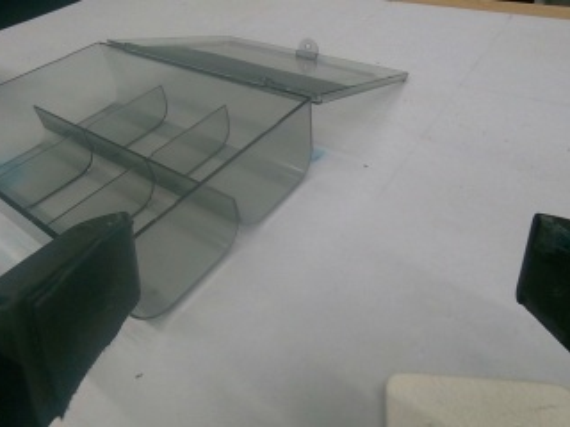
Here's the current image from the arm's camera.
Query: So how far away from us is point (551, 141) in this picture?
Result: 22cm or so.
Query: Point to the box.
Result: (123, 152)
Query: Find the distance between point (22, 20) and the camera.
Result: That's 49cm.
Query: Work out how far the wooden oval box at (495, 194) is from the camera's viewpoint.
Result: I can't answer that: there isn't a wooden oval box in the photo.
